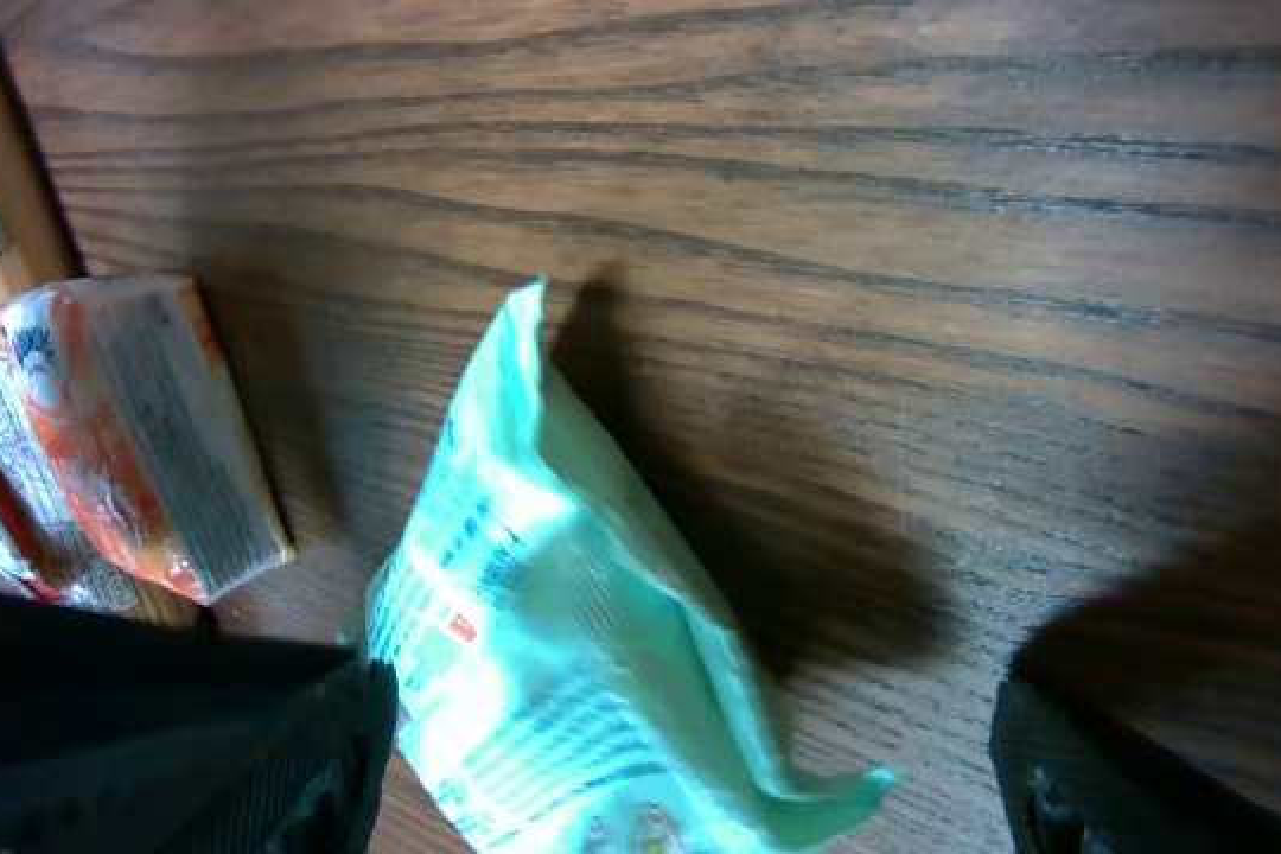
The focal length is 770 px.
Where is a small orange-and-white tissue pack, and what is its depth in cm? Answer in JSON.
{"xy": [131, 404], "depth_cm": 16.5}
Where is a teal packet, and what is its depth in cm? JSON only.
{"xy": [591, 736], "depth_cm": 10.8}
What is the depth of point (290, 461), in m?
0.181
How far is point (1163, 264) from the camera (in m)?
0.071
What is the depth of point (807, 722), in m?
0.118
